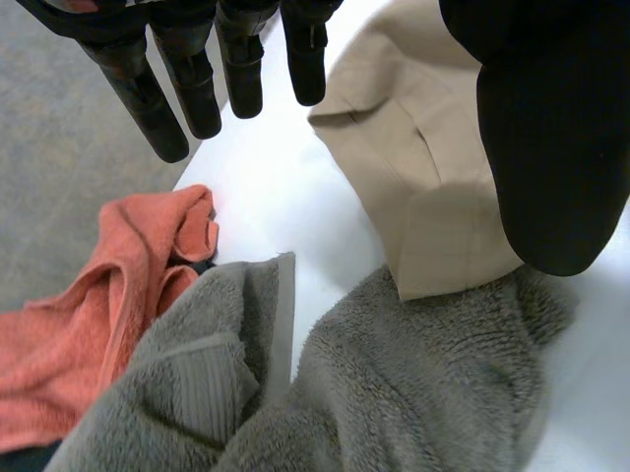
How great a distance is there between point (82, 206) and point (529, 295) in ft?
1.82

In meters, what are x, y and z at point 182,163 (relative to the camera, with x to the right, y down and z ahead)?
(-0.201, -0.114, 0.582)

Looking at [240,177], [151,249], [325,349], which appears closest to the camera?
[325,349]

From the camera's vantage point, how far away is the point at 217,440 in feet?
0.70

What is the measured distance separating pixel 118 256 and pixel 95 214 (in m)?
0.28

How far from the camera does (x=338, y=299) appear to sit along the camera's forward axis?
271mm

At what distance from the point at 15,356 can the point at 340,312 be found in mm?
307

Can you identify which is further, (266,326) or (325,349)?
(266,326)

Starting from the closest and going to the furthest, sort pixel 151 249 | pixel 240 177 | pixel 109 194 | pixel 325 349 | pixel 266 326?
pixel 325 349, pixel 266 326, pixel 151 249, pixel 240 177, pixel 109 194

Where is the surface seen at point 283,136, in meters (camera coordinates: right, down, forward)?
(-0.036, -0.112, 0.418)

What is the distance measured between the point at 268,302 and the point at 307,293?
0.04 meters

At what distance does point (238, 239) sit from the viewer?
39.1 centimetres

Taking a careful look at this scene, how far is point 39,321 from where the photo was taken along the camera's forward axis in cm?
37.8

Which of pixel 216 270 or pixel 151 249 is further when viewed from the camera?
pixel 151 249

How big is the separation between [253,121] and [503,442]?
431mm

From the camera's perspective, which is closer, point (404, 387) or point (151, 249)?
point (404, 387)

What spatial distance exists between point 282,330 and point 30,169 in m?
0.42

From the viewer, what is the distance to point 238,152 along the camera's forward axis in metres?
0.48

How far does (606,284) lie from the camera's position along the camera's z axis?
0.557 feet

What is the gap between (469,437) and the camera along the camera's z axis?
159 mm

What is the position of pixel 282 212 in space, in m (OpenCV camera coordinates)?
(-0.031, -0.025, 0.360)

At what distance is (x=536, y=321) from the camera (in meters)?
0.17

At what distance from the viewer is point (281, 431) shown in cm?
18.8
